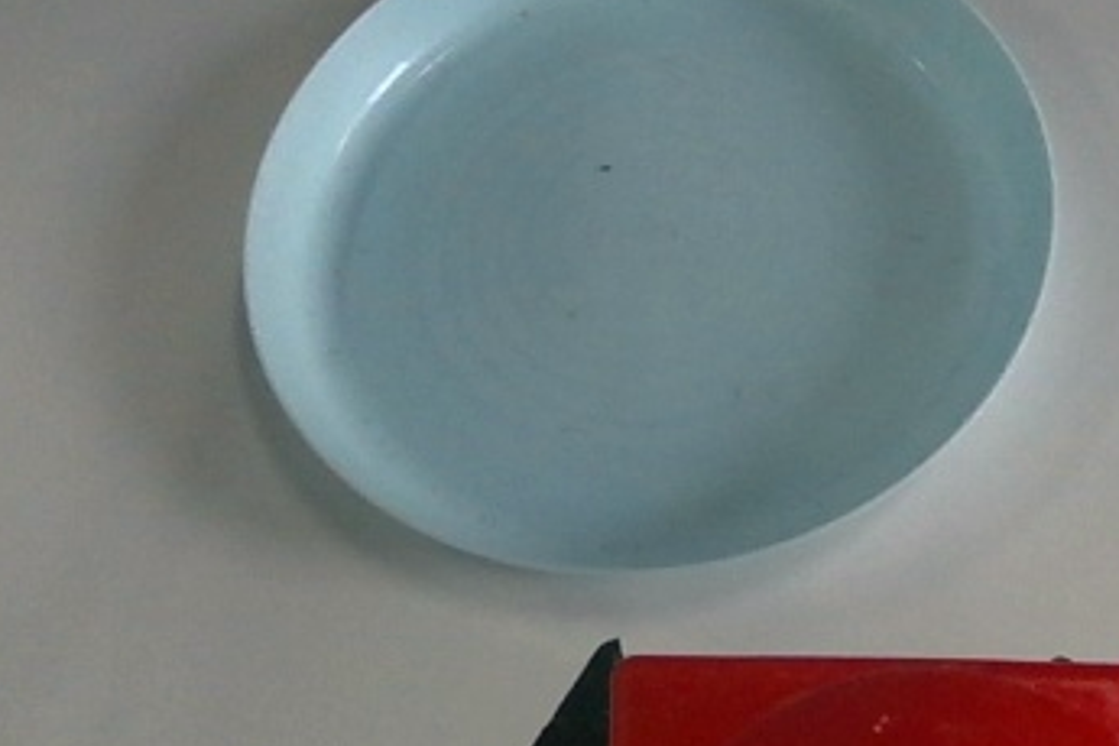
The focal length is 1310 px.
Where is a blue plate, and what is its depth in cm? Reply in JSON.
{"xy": [650, 235], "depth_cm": 30.7}
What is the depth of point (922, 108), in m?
0.32
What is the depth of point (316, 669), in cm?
26.7
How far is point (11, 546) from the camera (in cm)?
28.5
